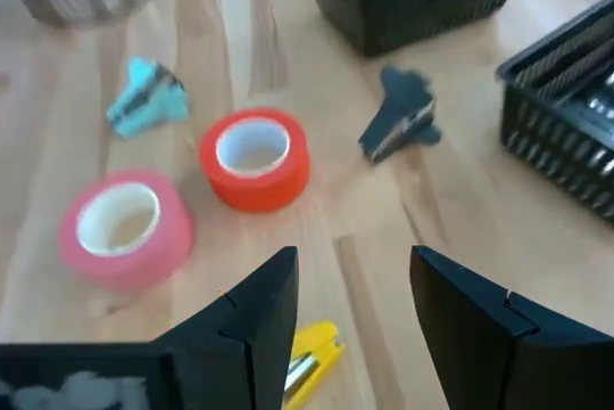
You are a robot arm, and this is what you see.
Q1. In a mirror-image copy of the picture, is the red tape roll at (255, 155) farther right than the teal staple remover at (151, 103)?
A1. no

Q2. Rotate the picture 90 degrees clockwise: which edge, top or bottom, is the pink tape roll at (126, 231) now closer to?
A2. top

Q3. To pan the camera from the pink tape roll at (126, 231) toward the small yellow stapler remover at (318, 347), which way should it turn, left or right?
A3. right

Q4. Making a two-panel strip of the small yellow stapler remover at (318, 347) and the teal staple remover at (151, 103) arranged as they are in the photo, which panel goes on the left, the small yellow stapler remover at (318, 347) or the teal staple remover at (151, 103)?
A4. the teal staple remover

